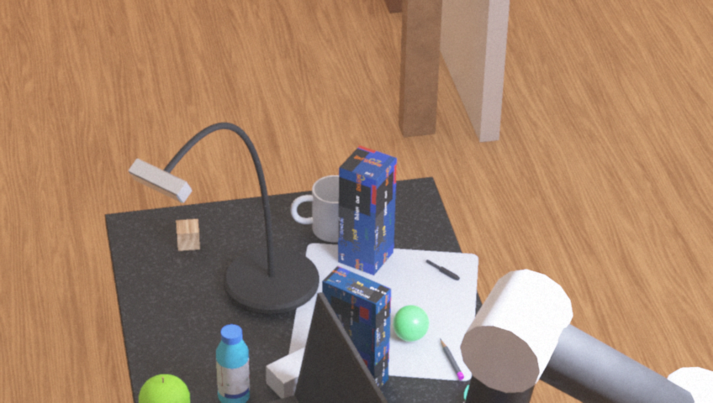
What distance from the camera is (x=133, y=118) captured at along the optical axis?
4754 mm

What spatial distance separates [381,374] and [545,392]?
1298 mm

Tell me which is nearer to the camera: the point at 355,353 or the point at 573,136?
the point at 355,353

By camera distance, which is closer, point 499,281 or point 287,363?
point 499,281

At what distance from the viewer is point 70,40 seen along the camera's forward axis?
503.5 centimetres

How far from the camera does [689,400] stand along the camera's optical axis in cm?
244.5

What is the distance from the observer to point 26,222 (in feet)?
14.489

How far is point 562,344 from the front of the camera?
232.2cm

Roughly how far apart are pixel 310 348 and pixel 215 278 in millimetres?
345

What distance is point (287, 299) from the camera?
289.3 cm

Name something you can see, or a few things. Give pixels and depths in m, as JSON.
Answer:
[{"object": "pencil", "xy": [452, 361], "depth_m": 2.799}, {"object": "bottle", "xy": [232, 366], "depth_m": 2.682}]

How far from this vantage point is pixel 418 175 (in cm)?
458.3

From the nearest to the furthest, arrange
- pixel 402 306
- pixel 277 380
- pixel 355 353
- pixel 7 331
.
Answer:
pixel 355 353
pixel 277 380
pixel 402 306
pixel 7 331

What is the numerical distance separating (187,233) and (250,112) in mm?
1814

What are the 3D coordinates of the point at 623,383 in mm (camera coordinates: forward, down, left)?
(2377, 235, -345)

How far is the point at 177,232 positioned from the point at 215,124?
0.405m

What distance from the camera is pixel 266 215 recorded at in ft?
9.342

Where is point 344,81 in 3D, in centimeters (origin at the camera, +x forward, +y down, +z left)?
(489.9, -31.9, 3.2)
